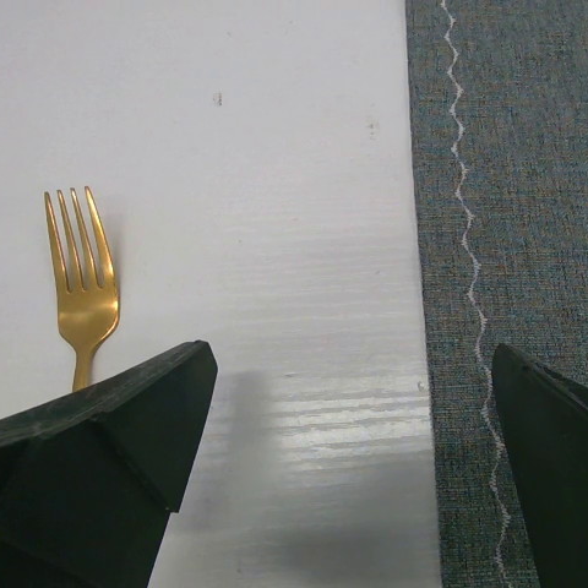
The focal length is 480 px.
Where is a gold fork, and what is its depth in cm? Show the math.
Pixel: (88, 305)
Endpoints: (57, 291), (115, 284)
Size in pixels = √((115 - 57)² + (291 - 284)²) = 58 px
Actual size ≈ 2.5 cm
Distance = focal length · actual size / size in pixels = 480 · 2.5 / 58 = 20.7 cm
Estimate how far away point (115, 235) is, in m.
0.210
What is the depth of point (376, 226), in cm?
20.7
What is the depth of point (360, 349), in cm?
18.9
